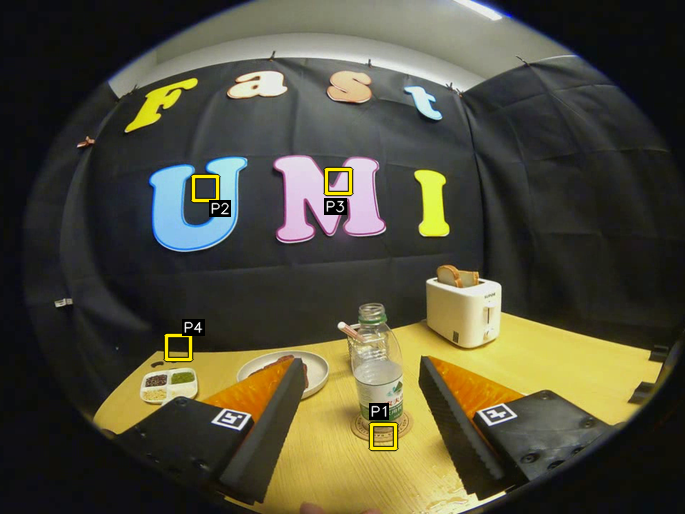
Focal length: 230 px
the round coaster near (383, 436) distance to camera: 22 centimetres
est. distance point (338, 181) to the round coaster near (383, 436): 72 centimetres
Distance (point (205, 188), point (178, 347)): 54 centimetres
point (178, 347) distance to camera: 53 centimetres
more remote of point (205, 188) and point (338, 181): point (338, 181)
